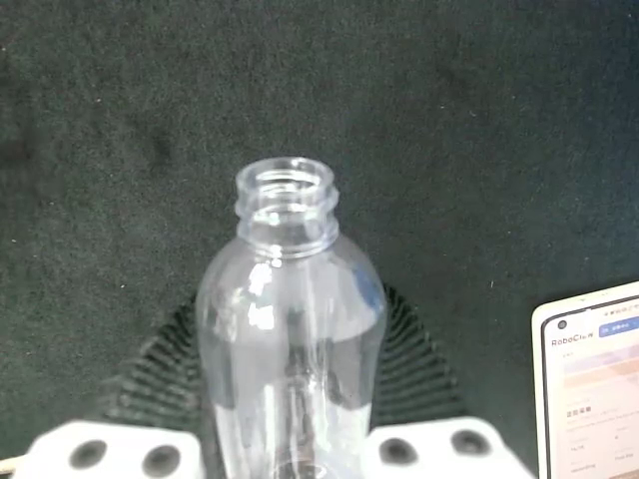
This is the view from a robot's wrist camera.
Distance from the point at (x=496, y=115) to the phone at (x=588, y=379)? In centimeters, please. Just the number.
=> 16.8
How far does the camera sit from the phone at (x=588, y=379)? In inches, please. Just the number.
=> 10.5
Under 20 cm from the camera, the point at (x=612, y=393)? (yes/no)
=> no
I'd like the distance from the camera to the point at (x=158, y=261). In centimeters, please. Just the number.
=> 21.3
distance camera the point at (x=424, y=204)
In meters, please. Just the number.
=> 0.228
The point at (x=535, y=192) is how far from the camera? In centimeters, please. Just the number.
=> 23.6
